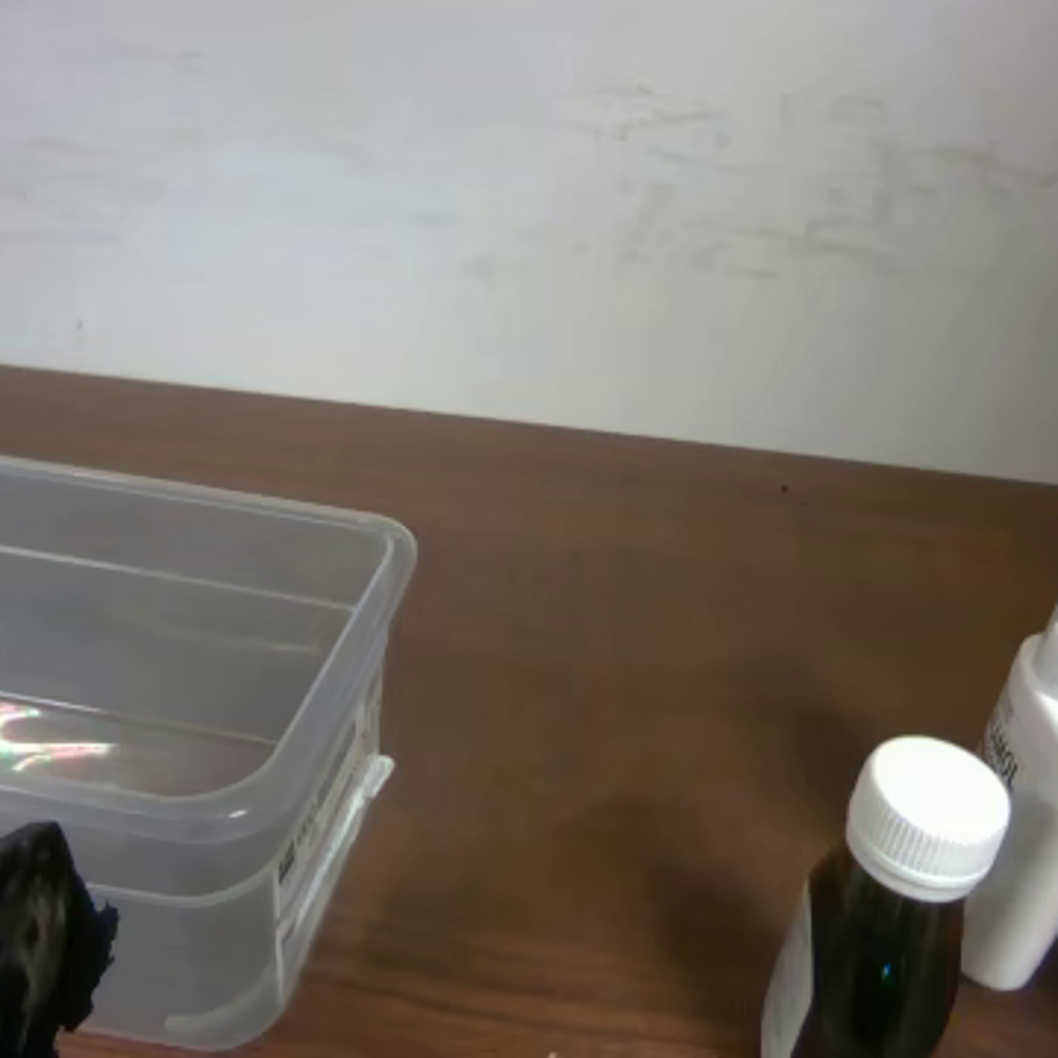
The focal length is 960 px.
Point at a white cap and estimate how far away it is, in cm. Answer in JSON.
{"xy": [927, 824], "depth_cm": 18.8}
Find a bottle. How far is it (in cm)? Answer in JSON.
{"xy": [859, 997], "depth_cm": 20.4}
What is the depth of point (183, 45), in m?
0.544
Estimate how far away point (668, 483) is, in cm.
56.7
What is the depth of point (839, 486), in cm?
58.2
